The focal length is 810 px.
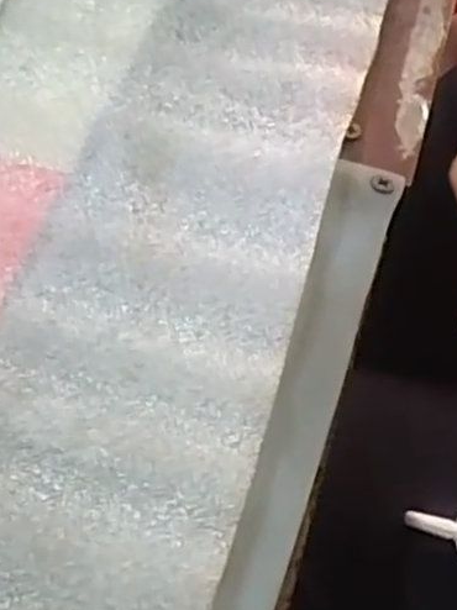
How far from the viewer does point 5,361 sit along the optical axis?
21.3 cm

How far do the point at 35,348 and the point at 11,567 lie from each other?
0.183 feet

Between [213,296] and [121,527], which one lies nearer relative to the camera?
[121,527]

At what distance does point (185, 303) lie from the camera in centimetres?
22.0

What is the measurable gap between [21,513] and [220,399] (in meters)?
0.056

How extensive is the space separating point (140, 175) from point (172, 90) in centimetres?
3.7

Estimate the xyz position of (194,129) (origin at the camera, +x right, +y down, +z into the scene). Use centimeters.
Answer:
(-1.1, -5.5, 25.1)

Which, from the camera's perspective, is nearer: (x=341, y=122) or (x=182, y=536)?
(x=182, y=536)

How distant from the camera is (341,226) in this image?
24.2 cm

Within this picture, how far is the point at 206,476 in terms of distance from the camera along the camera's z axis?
0.196 m

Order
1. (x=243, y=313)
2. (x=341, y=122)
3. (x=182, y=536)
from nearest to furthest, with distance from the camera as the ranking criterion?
(x=182, y=536) → (x=243, y=313) → (x=341, y=122)

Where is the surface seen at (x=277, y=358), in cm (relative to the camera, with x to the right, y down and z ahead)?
(1.2, 1.4, 21.0)

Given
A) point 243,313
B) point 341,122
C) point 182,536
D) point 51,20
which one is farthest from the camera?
point 51,20

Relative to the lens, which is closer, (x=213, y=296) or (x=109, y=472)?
(x=109, y=472)

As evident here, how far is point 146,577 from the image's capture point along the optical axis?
0.187 meters

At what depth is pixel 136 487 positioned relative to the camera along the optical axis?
0.197 meters

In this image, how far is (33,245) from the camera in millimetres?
230

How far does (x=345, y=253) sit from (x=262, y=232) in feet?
0.085

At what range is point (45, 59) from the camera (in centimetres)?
26.6

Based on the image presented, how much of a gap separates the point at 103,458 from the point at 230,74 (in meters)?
0.136

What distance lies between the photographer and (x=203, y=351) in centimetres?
21.3

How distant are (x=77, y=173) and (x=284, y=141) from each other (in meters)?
0.064

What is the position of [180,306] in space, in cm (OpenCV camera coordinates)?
(-1.3, 0.0, 22.0)
